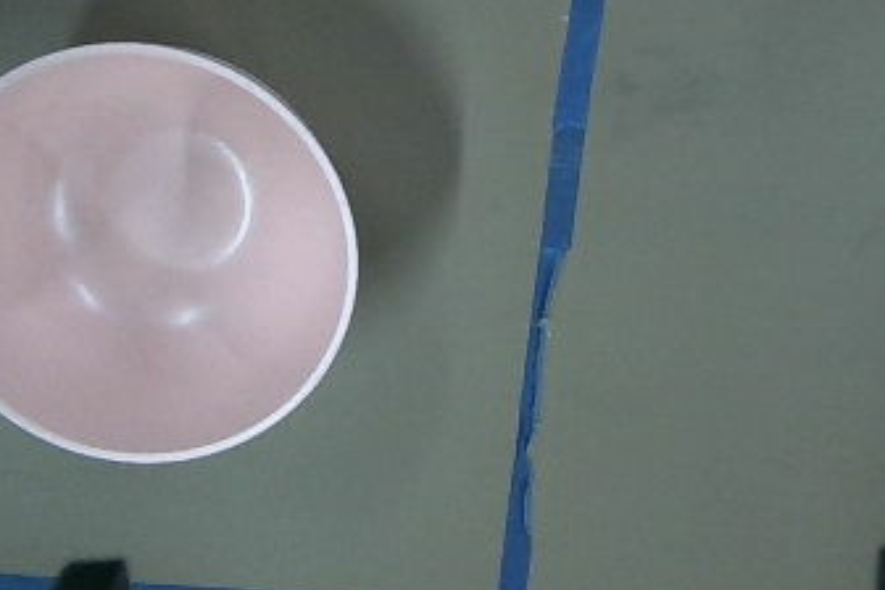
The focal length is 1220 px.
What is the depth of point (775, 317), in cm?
38.8
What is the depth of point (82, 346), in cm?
37.1
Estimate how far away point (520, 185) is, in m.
0.379
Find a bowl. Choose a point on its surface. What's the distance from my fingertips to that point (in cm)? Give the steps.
Where the fingertips would meet: at (496, 581), depth ≈ 16.0 cm
Bowl: at (138, 246), depth ≈ 38.3 cm
Forward = object depth − fingertip depth = 38.3 − 16.0 = 22.3 cm
Right of the fingertips ≈ -9.5 cm
Down from the fingertips ≈ -2.5 cm
Distance = √(forward² + right² + down²) = √(22.3² + (-9.5)² + (-2.5)²) = 24.4 cm
